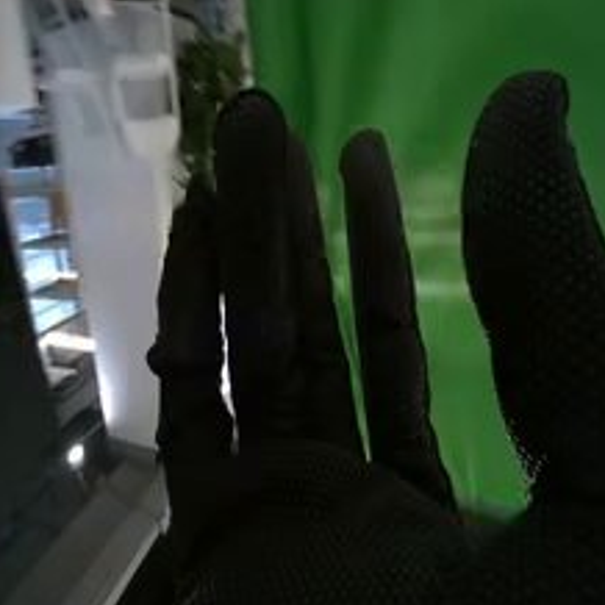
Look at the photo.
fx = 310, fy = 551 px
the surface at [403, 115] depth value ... 1127 millimetres
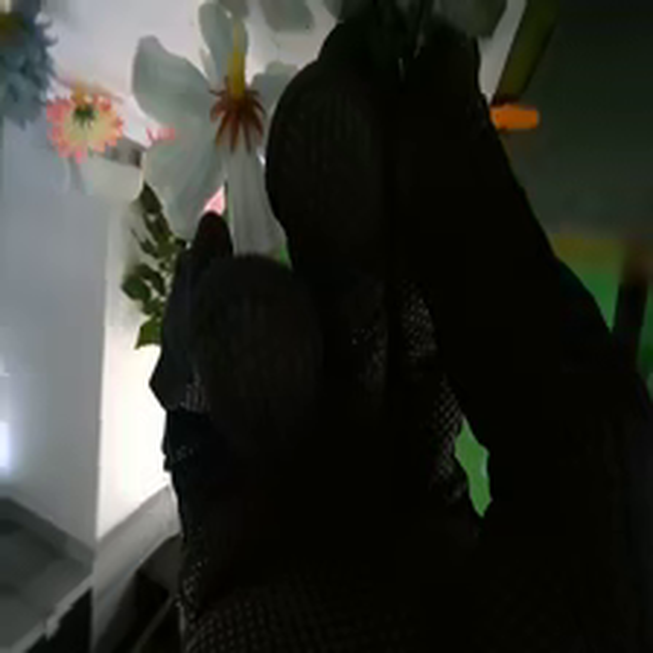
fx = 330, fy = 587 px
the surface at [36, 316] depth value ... 2632 millimetres
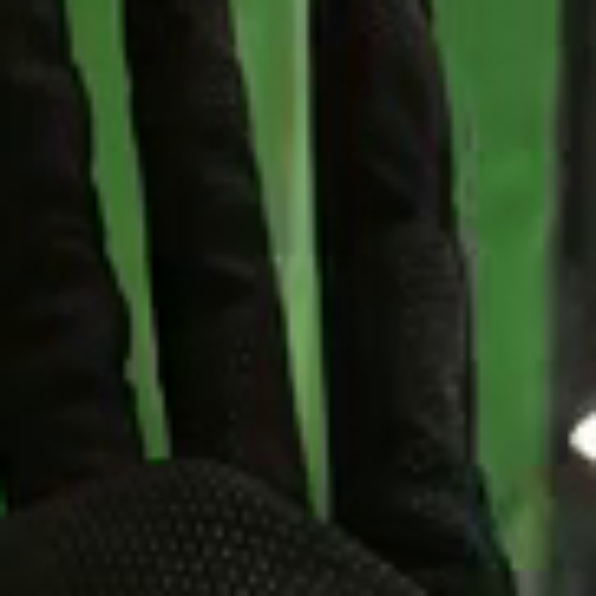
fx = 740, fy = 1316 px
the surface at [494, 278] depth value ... 1412 millimetres
